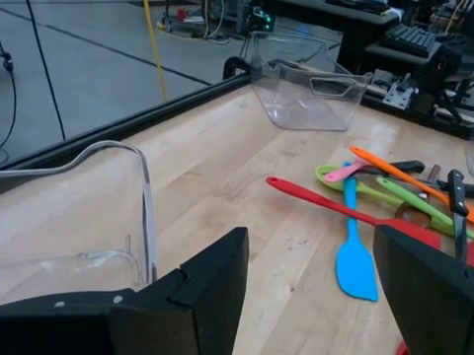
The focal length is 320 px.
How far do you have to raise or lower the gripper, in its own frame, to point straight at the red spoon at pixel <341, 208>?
down by 0.100 m
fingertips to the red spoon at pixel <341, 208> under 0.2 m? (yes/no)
no
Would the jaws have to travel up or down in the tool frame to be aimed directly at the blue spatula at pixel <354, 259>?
down
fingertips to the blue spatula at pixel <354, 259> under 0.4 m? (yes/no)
yes
